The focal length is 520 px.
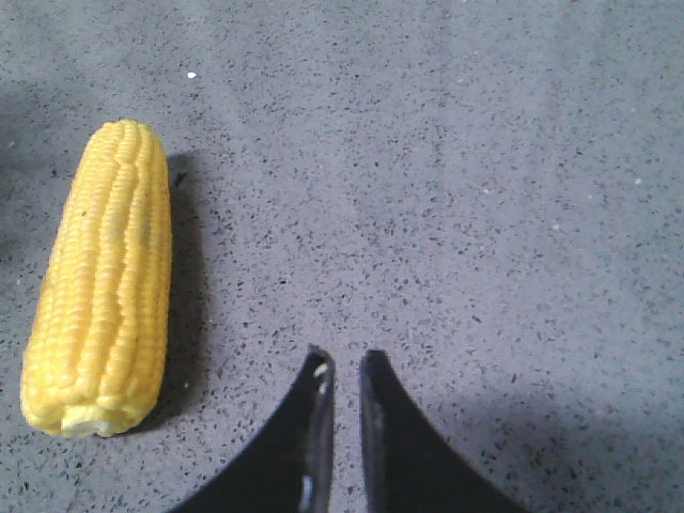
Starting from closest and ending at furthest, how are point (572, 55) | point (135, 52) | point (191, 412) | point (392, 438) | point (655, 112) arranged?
point (392, 438), point (191, 412), point (655, 112), point (572, 55), point (135, 52)

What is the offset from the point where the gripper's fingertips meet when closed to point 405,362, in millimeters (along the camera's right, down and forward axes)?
(24, 17, 99)

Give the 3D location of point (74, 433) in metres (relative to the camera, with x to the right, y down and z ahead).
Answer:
(-0.098, 0.068, 0.191)

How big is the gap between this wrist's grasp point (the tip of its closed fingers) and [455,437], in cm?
9.8

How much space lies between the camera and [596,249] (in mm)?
238

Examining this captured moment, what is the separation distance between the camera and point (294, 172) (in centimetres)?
28.9

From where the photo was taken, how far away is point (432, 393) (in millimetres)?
208

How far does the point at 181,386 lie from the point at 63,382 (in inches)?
2.07

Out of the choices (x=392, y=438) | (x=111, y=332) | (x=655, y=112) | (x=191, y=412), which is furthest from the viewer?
(x=655, y=112)

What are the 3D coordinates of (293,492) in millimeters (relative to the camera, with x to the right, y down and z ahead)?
(-7, 34, 73)

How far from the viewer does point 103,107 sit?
0.344 m

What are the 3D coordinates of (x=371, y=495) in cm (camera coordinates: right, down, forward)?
(0.5, 4.8, 10.1)

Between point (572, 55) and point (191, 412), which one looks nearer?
point (191, 412)

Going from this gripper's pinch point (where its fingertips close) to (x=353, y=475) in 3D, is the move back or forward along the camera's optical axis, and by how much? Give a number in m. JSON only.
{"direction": "forward", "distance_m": 0.077}

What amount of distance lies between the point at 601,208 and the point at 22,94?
37.2cm

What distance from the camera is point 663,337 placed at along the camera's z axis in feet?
0.692

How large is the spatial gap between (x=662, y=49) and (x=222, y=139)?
0.878ft

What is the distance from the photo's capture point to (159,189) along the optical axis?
9.93 inches

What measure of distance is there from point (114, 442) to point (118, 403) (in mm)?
38

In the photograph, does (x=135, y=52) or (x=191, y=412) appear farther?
(x=135, y=52)

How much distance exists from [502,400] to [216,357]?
0.394ft

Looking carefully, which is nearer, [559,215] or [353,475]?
[353,475]

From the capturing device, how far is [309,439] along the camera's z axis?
0.299 ft

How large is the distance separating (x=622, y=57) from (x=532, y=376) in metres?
0.216

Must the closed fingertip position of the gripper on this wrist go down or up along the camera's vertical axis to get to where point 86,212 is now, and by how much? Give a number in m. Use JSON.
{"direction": "up", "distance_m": 0.046}

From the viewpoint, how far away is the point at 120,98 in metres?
0.348

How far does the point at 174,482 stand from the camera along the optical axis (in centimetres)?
20.0
